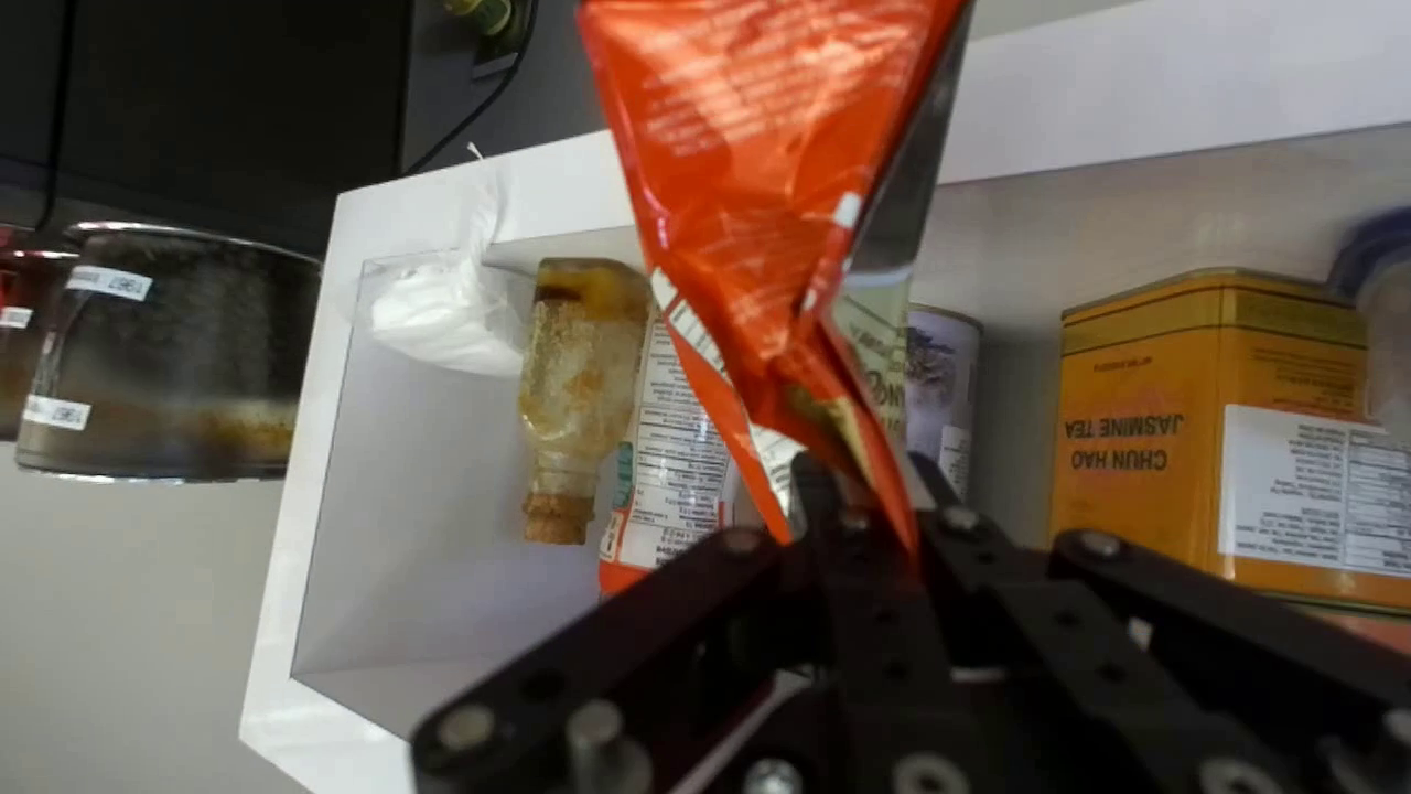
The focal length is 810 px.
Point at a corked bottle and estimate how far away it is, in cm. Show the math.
Position in the image: (583, 374)
Endpoints: (519, 393), (632, 409)
Size in pixels = √((632 − 519)² + (409 − 393)²) = 114 px
True size ≈ 4.8 cm
Depth = focal length × true size ÷ size in pixels = 810 × 4.8 ÷ 114 = 34.1 cm
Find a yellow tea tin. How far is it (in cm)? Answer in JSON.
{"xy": [1137, 441], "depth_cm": 26.8}
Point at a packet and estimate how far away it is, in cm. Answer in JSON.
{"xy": [761, 143], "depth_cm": 12.7}
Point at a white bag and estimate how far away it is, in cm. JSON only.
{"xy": [441, 321], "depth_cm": 35.8}
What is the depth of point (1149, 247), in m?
0.24
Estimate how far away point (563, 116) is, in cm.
58.2
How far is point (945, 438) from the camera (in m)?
0.34
